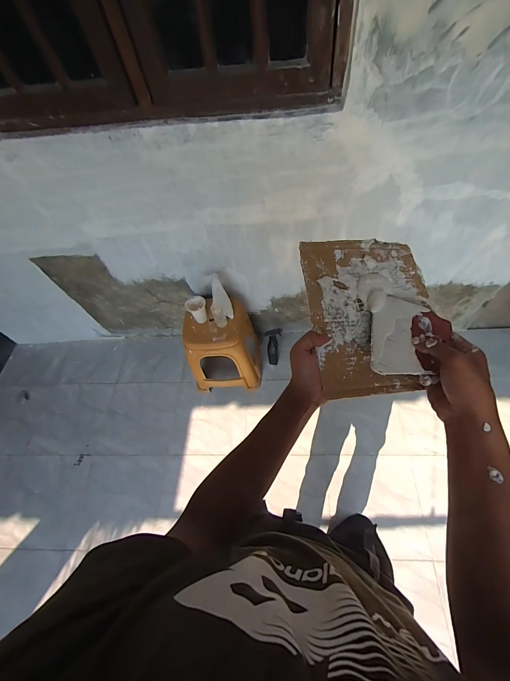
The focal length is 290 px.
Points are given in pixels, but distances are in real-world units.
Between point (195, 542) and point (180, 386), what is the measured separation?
1.377 metres

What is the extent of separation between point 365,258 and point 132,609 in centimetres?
46.7

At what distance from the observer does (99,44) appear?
2.308ft

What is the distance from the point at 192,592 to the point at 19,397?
6.278 ft

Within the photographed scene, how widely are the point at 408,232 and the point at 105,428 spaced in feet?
5.750

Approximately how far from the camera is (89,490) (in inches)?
53.87

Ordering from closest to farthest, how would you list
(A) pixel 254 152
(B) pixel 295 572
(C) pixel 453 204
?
(B) pixel 295 572 < (A) pixel 254 152 < (C) pixel 453 204

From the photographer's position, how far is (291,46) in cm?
68.7

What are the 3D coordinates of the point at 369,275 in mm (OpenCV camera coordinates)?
(175, -100, 426)

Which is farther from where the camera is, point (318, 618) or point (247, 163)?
point (247, 163)

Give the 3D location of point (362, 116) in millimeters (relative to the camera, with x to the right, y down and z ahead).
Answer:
(301, -626, 768)

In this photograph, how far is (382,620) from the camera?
297 millimetres

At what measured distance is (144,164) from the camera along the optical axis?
3.079 feet

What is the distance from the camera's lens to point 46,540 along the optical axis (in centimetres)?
132.8

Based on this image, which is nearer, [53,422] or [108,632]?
[108,632]

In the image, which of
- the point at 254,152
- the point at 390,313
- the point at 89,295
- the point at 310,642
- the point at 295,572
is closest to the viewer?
the point at 310,642

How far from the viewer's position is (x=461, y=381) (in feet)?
1.015

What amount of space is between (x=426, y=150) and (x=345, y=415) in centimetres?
112.6

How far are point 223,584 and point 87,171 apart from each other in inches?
46.28

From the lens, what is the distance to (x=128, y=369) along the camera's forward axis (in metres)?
1.859

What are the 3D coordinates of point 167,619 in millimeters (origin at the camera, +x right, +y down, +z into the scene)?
(-62, 199, 217)

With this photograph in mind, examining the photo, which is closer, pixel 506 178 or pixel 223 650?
pixel 223 650

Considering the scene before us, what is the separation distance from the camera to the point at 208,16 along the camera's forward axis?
0.663m
